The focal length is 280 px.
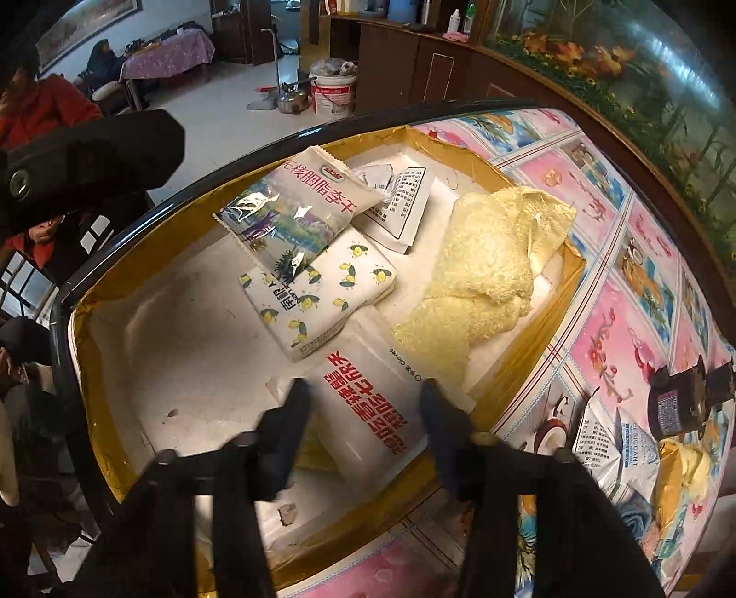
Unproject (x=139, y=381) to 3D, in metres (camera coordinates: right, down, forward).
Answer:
(-0.139, 0.043, 0.130)

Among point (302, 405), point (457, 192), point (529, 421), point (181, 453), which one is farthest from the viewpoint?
point (457, 192)

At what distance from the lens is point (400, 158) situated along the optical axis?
0.218 metres

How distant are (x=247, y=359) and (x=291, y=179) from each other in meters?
0.108

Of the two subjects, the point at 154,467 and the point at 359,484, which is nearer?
the point at 154,467

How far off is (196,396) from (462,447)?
137mm

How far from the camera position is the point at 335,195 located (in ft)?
0.493

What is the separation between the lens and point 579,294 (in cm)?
18.8

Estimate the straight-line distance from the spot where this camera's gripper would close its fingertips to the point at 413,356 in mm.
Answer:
27

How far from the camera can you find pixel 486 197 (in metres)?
0.155

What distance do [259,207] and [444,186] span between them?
0.484 feet

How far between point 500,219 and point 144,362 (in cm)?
22.9

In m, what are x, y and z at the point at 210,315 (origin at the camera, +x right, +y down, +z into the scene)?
(-0.093, 0.002, 0.154)

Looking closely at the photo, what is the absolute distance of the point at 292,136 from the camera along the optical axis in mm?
244

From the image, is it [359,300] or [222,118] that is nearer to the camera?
[359,300]

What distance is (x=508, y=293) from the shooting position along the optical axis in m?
0.123

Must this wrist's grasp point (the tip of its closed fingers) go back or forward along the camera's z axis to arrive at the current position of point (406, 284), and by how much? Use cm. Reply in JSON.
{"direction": "forward", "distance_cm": 4.4}

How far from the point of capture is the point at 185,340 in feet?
0.479

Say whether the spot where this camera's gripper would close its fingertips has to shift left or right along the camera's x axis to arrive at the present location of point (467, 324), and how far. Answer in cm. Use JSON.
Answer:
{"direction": "right", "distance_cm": 4.8}

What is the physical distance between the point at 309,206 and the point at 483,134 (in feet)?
0.820

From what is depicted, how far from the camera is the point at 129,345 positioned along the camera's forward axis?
138mm

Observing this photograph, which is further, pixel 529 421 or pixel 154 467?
pixel 529 421

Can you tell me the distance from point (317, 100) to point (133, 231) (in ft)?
5.845

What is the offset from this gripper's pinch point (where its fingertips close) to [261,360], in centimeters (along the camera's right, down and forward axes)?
(-5.8, -1.0, 1.8)

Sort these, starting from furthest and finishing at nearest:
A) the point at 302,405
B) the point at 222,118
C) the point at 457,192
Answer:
the point at 222,118, the point at 457,192, the point at 302,405

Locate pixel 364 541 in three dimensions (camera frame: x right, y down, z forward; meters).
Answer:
(0.000, 0.081, 0.077)

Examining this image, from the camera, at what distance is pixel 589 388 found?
6.06 inches
